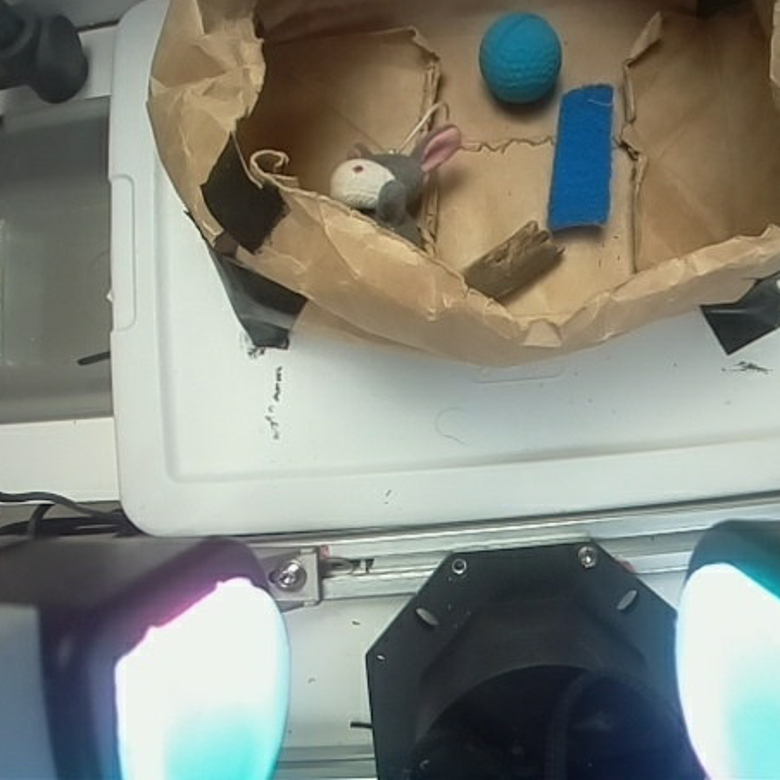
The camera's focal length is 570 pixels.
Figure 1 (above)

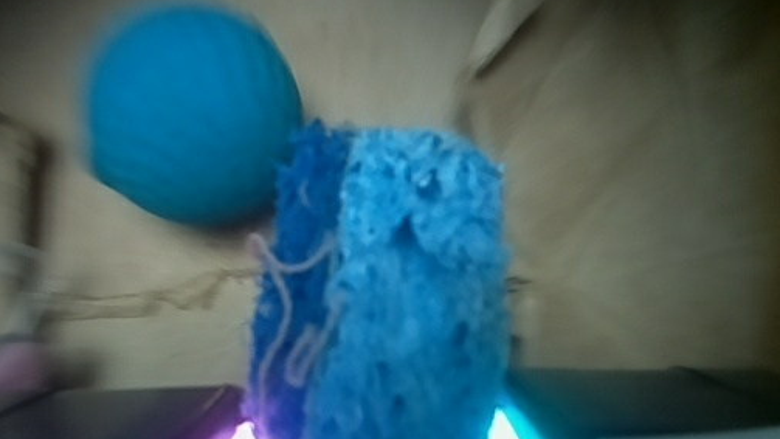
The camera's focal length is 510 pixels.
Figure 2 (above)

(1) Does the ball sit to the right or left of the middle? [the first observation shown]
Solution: right
